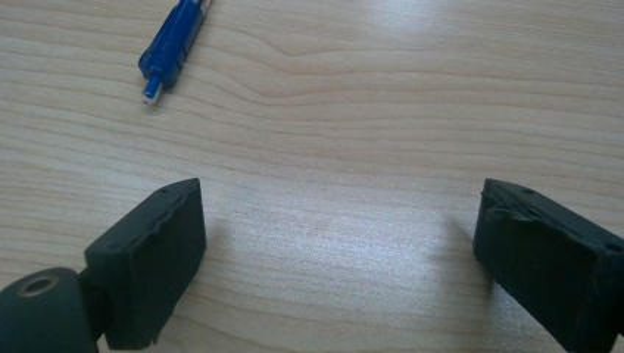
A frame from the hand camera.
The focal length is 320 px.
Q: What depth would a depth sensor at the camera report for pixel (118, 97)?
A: About 13.0 cm from the camera.
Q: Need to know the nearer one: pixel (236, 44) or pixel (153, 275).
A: Pixel (153, 275) is nearer the lens.
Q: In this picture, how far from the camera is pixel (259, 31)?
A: About 14.8 cm.
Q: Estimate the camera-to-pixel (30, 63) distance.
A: Its depth is about 13.9 cm.
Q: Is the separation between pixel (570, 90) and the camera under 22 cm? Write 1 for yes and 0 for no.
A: 1
